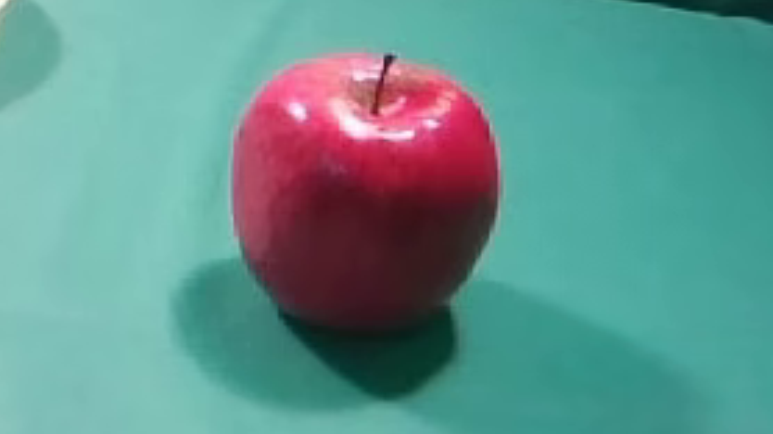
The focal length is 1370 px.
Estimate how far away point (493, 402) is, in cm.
39.4
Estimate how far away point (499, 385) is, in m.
0.402
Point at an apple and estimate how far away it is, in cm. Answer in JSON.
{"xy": [368, 159], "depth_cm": 37.1}
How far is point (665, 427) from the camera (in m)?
0.394
